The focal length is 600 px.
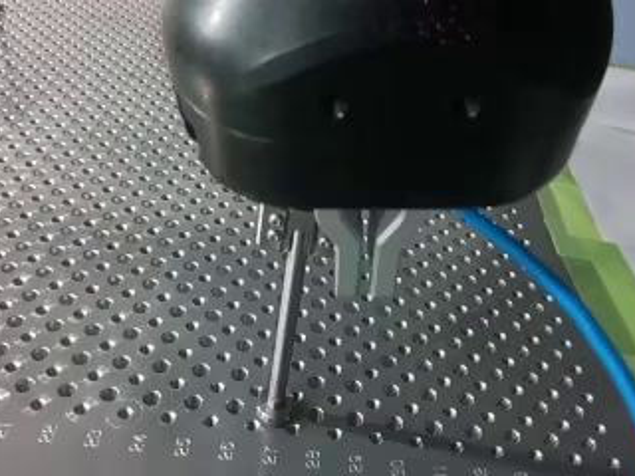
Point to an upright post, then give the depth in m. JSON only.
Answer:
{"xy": [288, 318], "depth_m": 0.254}

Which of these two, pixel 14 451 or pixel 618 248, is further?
pixel 618 248

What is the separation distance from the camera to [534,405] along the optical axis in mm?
321

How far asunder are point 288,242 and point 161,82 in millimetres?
399

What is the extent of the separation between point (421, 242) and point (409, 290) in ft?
0.175

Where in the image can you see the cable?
(588, 324)

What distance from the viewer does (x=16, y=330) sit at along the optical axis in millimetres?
313

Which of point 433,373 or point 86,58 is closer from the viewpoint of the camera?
point 433,373

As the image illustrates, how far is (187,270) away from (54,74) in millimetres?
298

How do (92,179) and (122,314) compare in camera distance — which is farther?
(92,179)

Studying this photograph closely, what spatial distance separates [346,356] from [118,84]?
364 millimetres

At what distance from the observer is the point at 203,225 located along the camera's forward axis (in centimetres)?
40.7

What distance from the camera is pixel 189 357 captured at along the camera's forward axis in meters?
0.314

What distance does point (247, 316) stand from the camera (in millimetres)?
346

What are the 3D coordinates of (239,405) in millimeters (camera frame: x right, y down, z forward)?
(-39, 83, 298)

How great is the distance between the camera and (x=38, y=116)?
1.615 feet

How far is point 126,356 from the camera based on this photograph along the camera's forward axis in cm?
31.0

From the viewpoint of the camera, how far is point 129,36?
2.136ft

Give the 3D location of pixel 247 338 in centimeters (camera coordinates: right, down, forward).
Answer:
(-3.9, 5.5, 33.0)
